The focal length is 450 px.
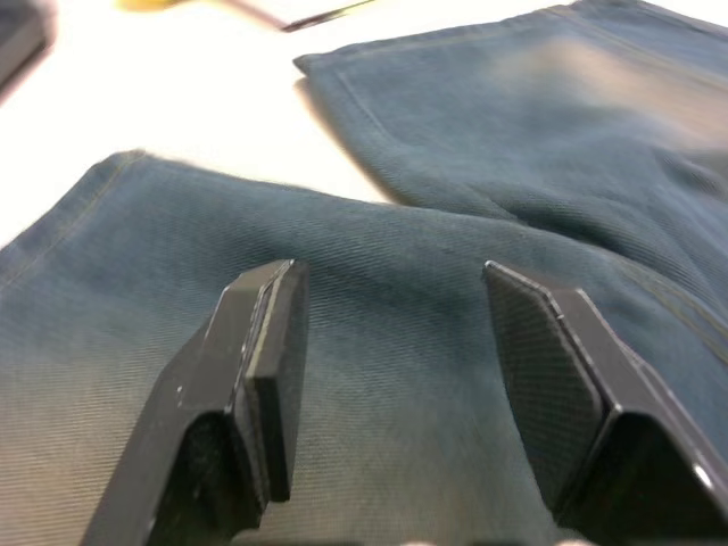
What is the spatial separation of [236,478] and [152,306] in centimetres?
7.1

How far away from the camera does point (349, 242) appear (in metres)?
0.121

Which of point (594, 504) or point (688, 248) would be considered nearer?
point (594, 504)

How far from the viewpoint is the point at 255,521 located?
6.7 cm

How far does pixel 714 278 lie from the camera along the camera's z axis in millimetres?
129

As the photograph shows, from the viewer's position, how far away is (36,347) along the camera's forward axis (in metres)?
0.110

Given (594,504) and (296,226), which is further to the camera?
(296,226)

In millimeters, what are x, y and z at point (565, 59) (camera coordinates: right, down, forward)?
(110, -116, 237)

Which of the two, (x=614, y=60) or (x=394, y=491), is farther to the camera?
(x=614, y=60)

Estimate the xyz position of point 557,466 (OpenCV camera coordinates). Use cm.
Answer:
(3.0, 2.9, 6.7)

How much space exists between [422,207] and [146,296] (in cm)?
8.4

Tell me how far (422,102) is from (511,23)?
103mm

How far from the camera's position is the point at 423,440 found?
3.96 inches

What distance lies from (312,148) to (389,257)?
9.3cm

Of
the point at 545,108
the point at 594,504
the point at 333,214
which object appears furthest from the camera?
the point at 545,108

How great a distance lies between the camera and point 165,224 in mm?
129

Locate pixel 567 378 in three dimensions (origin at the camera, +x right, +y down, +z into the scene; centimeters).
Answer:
(3.0, 1.5, 6.4)

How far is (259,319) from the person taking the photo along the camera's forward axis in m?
0.068

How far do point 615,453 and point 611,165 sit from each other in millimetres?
140

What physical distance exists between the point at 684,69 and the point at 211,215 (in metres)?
0.252

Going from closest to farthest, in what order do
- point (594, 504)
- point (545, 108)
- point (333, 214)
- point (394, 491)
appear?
point (594, 504) < point (394, 491) < point (333, 214) < point (545, 108)

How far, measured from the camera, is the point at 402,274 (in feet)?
0.385

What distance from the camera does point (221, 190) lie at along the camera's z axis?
0.435 ft
